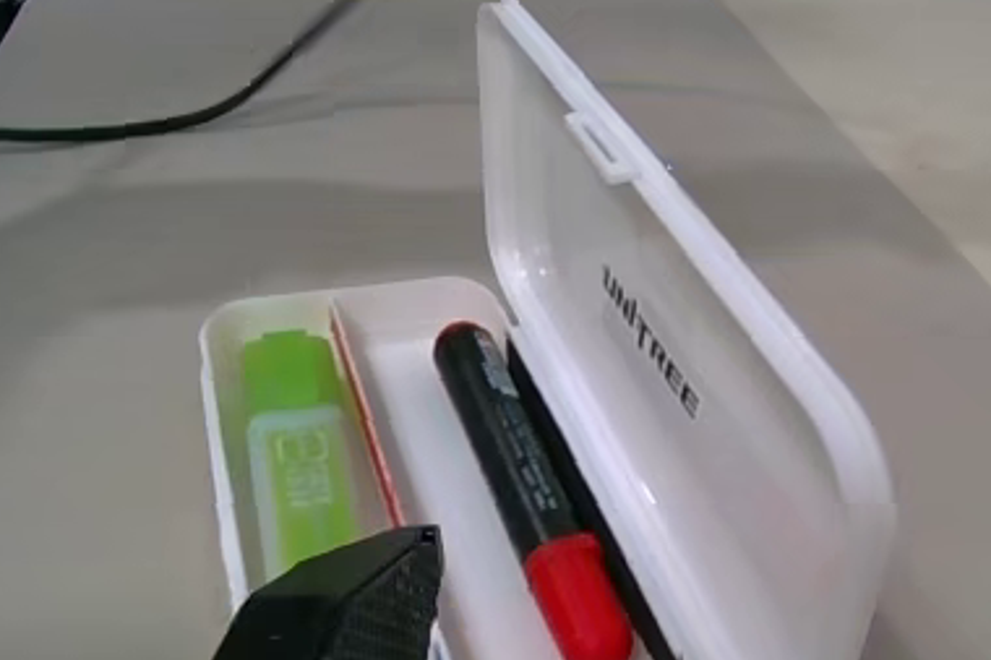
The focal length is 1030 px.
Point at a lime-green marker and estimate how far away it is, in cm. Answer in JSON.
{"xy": [298, 429], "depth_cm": 26.1}
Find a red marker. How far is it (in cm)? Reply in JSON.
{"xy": [559, 554], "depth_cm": 23.7}
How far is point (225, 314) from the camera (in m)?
0.29
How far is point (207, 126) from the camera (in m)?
0.41
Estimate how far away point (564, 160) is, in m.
0.25
